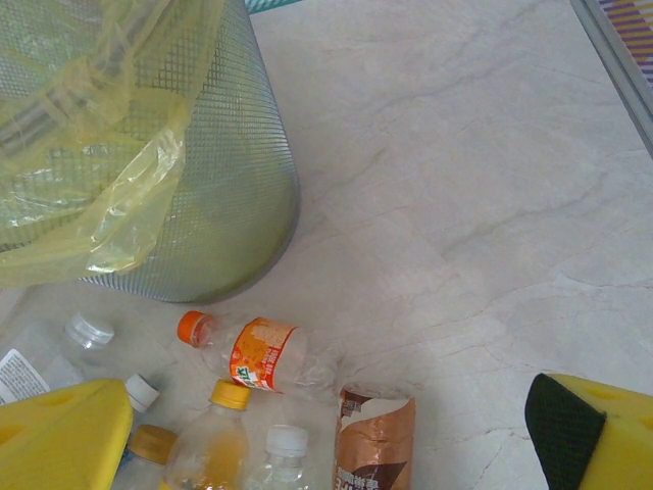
Q: Depth reading at the orange-labelled bottle located at column 259, row 352, in cm? Just the number.
A: 31.3
Q: i need the depth for the spot at pixel column 214, row 294
I need it in cm. Just the number.
A: 36.3
Q: Would you say the spot at pixel column 237, row 219 sits under 12 cm away from the camera? Reply YES or NO.
A: NO
Q: What is the Euclidean distance between the spot at pixel column 48, row 37 and the orange-labelled bottle located at column 259, row 352, in cm? Just the number.
A: 30.6
